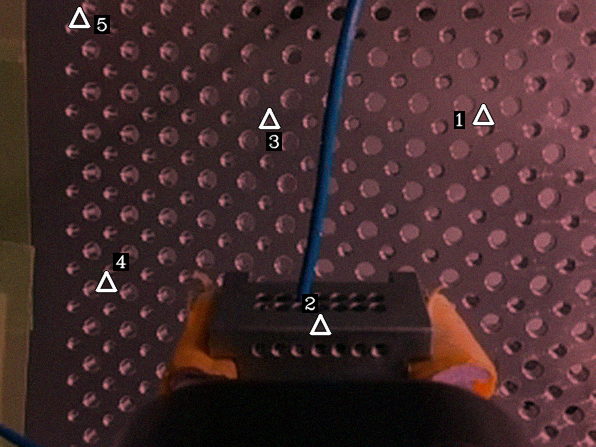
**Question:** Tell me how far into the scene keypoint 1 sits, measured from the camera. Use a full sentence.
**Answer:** The depth of keypoint 1 is 28.0 centimetres.

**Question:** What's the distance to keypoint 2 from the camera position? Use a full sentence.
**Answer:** From the lens, keypoint 2 is about 12.3 centimetres away.

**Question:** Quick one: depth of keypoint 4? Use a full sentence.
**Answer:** Looking through the camera, keypoint 4 is about 32.2 centimetres away.

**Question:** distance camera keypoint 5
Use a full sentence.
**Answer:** Relative to the camera, keypoint 5 sits at a depth of 30.8 centimetres.

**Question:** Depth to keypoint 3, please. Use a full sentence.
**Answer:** The distance between the lens and keypoint 3 is 30.0 centimetres.

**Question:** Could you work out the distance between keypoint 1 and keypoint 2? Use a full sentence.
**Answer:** The segment joining keypoint 1 and keypoint 2 has a length of 18.9 centimetres.

